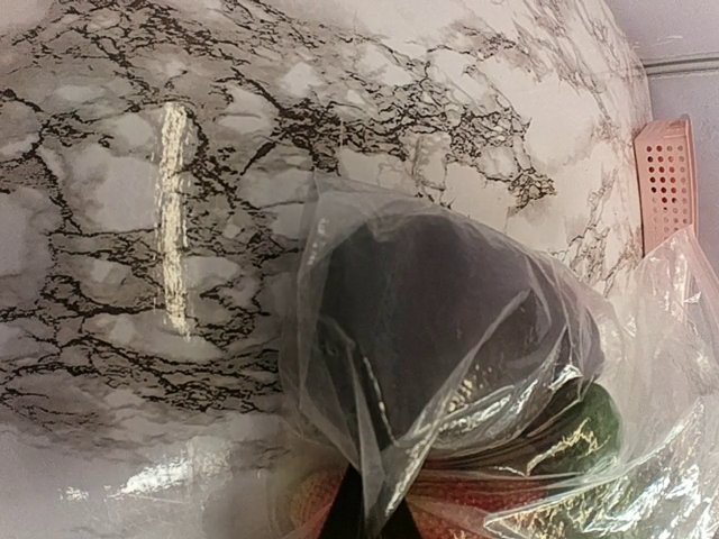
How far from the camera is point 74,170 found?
3.05 inches

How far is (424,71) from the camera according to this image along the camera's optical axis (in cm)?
15.3

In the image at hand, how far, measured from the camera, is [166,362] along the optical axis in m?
0.099

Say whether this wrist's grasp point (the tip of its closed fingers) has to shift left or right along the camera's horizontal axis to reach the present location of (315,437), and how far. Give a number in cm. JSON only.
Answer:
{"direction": "left", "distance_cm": 2.0}

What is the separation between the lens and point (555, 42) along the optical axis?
0.245 metres

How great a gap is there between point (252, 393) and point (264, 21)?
0.125m

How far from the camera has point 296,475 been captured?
5.09 inches

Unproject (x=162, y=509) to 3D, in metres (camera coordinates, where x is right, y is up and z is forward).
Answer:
(-0.068, -0.077, 0.097)

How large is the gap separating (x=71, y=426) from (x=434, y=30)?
0.213 meters

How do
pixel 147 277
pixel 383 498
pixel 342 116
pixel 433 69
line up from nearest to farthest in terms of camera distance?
pixel 383 498 < pixel 147 277 < pixel 342 116 < pixel 433 69

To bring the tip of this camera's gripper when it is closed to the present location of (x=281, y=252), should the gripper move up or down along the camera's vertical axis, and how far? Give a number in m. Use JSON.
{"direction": "up", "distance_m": 0.061}

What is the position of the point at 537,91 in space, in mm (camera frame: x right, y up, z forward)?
(117, 127, 221)

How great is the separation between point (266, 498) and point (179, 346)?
68 mm

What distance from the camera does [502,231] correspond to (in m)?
0.199

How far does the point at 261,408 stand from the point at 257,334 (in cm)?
2.6

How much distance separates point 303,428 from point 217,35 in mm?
138

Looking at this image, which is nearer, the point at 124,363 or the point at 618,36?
the point at 124,363

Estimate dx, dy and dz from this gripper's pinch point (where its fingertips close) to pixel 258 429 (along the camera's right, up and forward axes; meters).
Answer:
(-0.038, 0.001, 0.026)

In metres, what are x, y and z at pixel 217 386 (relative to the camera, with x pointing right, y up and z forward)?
(-0.047, -0.034, 0.109)

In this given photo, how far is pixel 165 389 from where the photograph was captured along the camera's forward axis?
98 mm

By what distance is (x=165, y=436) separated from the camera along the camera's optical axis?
0.098 meters

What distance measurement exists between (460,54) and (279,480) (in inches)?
8.27

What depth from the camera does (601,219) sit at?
1.038ft

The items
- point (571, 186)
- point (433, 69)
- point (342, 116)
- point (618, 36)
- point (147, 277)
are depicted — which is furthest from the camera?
point (618, 36)

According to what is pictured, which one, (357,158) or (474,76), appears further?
(474,76)

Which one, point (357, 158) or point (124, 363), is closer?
point (124, 363)

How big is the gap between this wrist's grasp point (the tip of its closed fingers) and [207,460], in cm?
5.6
